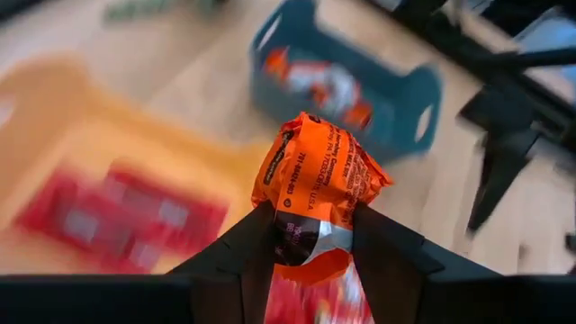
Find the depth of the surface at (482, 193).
22.4 cm.
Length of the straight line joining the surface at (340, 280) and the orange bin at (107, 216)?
21.2 cm.
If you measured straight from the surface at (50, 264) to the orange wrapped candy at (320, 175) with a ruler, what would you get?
23.5 cm.
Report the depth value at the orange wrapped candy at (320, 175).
9.7 cm.
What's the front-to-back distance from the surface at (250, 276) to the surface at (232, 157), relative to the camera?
20.1 cm.
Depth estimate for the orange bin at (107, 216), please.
24.1 cm.
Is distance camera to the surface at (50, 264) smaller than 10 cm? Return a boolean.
False
